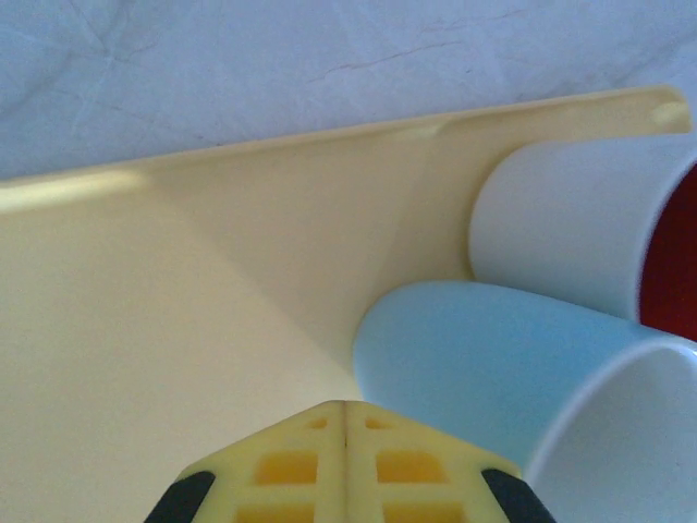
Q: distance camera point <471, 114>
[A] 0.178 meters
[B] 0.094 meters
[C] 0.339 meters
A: [A]
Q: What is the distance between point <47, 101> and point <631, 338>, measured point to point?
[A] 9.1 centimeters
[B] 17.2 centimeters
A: [B]
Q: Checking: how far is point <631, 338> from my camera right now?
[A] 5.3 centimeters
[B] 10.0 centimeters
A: [B]
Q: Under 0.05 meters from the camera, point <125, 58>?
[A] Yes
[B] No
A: [B]
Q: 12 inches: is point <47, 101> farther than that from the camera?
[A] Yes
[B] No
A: [B]
